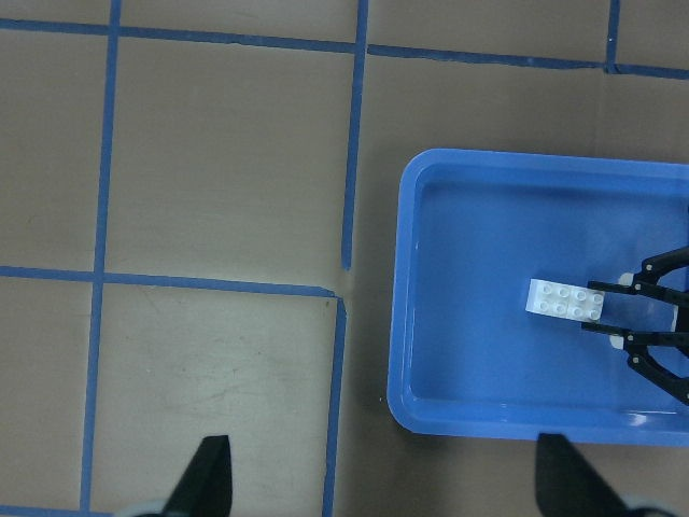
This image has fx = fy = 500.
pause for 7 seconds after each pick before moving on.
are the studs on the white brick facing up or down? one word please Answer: up
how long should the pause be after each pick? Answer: 7 seconds
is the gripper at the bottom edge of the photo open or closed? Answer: it's wide open
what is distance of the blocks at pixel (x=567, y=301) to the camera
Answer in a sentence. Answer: That's 18.8 inches.
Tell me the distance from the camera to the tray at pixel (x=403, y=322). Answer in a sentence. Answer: The tray at pixel (x=403, y=322) sits about 18.3 inches away.
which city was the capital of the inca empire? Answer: the capital of the inca empire was cusco.
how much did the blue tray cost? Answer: i can't tell the tray's price from a photo.
